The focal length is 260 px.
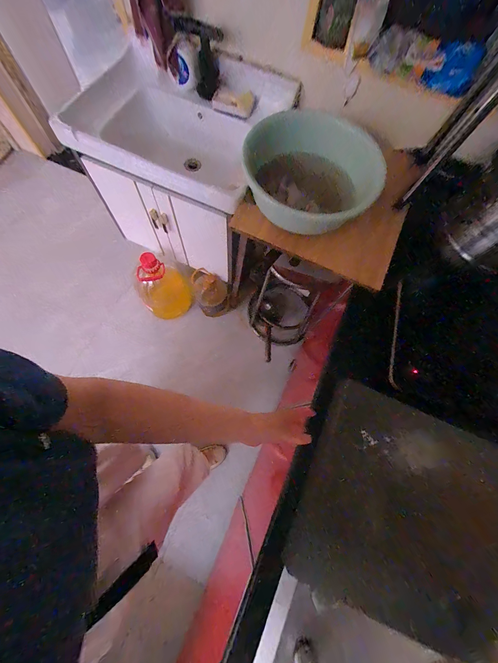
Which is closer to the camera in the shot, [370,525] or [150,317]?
[370,525]

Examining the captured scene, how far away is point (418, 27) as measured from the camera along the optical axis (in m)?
0.664

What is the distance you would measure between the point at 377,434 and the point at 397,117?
962mm

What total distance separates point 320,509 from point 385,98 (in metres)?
1.197

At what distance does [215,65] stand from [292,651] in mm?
1317

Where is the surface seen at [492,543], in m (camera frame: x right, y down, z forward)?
(0.464, 0.404, 0.498)

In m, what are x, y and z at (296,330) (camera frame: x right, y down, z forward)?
(0.232, -0.003, 1.279)

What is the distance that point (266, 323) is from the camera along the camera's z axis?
1.305 meters

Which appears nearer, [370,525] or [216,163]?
[370,525]

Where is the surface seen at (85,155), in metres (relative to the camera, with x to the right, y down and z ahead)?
(-0.490, -0.525, 0.781)

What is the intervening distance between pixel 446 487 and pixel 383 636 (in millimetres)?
326

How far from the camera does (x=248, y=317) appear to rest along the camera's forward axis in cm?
133.3

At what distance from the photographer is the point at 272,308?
1.278m

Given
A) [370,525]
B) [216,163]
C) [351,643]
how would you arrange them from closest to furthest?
[351,643] → [370,525] → [216,163]

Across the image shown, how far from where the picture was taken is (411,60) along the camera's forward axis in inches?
27.95

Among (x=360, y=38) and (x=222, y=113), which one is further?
(x=222, y=113)

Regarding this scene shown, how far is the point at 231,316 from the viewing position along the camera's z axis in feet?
4.433

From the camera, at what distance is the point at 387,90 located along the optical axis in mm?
766

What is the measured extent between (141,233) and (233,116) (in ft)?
1.786

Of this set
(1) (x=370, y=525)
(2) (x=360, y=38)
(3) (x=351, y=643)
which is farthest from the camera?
(2) (x=360, y=38)

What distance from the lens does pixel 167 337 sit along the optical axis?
1383 mm

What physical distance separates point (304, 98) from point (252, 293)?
2.381ft

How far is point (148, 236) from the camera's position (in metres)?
1.075
